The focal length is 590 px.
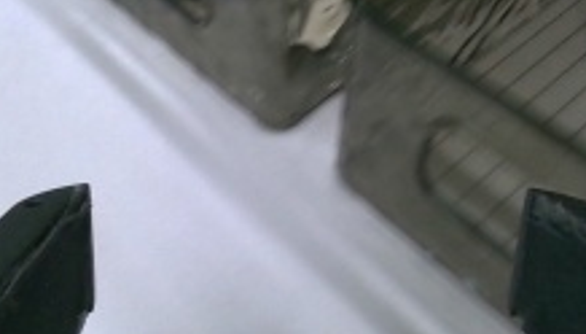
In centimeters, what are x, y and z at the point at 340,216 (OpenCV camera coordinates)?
(1.5, 1.7, 20.1)

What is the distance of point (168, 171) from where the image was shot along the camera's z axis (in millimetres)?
211

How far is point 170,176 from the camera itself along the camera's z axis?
0.688ft

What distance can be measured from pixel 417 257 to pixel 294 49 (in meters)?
0.078

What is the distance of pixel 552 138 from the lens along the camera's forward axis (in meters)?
0.126

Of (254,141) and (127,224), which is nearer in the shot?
(127,224)

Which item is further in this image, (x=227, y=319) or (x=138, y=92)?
(x=138, y=92)

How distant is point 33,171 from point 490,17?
18.4 centimetres

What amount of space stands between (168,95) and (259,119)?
0.040 metres

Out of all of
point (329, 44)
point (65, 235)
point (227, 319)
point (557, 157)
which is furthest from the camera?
point (329, 44)

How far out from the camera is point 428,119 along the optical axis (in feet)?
0.493

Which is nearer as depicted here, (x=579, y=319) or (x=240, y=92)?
(x=579, y=319)

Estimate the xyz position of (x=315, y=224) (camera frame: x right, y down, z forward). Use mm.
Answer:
(7, 20, 199)

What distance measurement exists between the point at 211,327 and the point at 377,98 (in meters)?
0.084

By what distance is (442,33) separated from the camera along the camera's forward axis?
213mm

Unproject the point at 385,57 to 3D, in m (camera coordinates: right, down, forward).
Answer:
(0.023, -0.027, 0.149)

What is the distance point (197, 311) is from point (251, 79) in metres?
0.082

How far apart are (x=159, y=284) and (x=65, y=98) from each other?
3.75 inches

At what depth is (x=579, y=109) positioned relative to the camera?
8.95 inches

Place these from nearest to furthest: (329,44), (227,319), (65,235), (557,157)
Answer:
1. (65,235)
2. (557,157)
3. (227,319)
4. (329,44)

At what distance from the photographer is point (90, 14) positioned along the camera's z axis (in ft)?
0.861

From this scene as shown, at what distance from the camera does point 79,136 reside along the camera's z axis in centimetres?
22.0

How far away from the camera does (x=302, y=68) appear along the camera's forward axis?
0.667 ft
